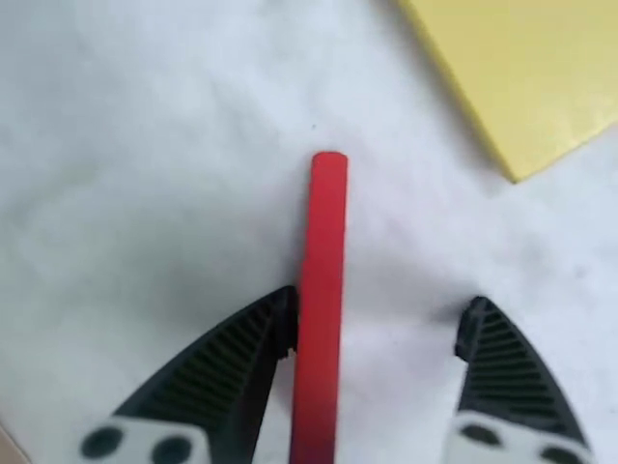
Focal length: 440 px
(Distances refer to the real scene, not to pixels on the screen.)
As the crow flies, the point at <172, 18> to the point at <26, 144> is 5.0cm.
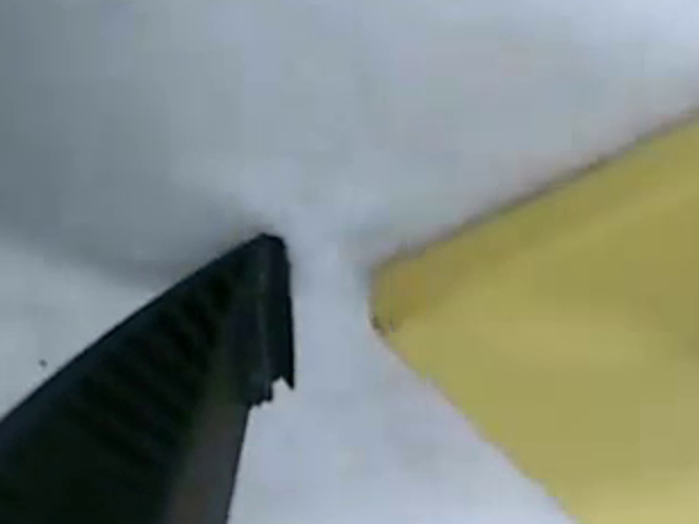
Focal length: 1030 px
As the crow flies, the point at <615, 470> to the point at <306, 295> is 5.2cm.
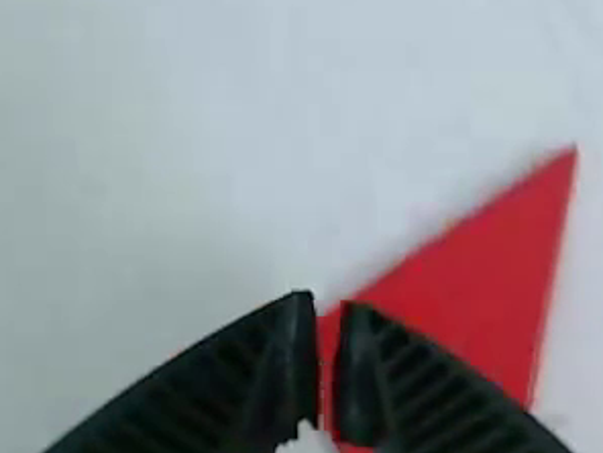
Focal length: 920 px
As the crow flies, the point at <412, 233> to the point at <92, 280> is 7.5cm.
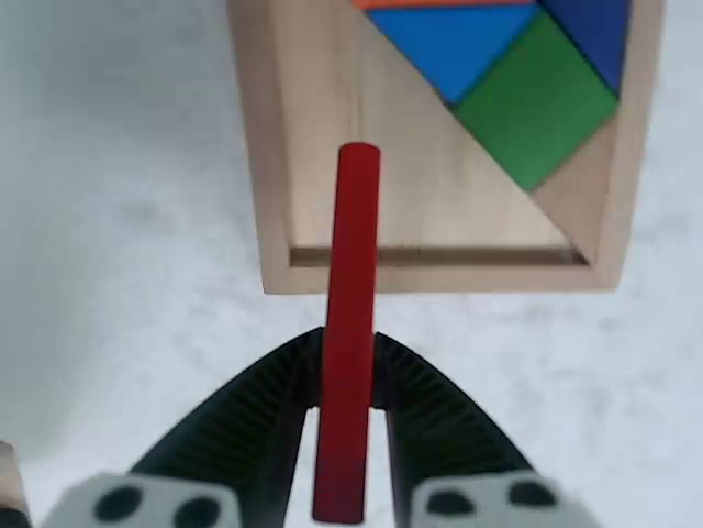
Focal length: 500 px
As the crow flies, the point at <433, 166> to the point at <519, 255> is 4.8cm.
